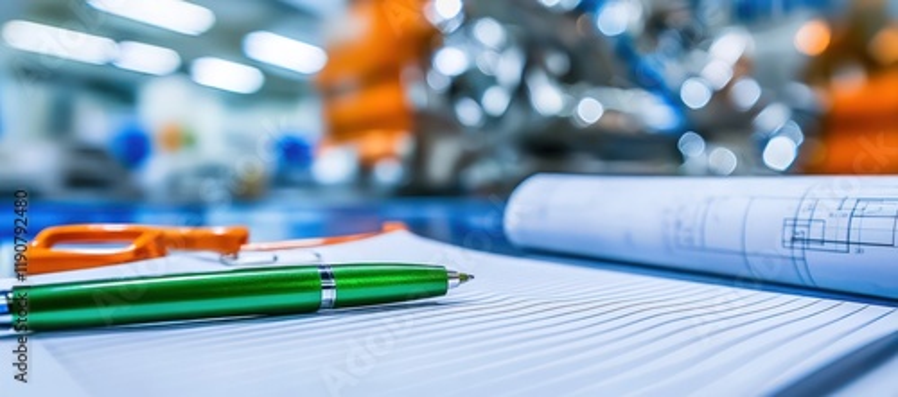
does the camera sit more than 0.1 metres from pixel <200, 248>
Yes.
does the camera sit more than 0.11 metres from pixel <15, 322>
Yes.
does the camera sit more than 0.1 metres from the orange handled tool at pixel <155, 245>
Yes.
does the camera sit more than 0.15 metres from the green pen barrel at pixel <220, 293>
Yes.
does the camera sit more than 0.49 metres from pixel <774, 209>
No.
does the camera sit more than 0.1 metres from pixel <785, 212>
Yes.
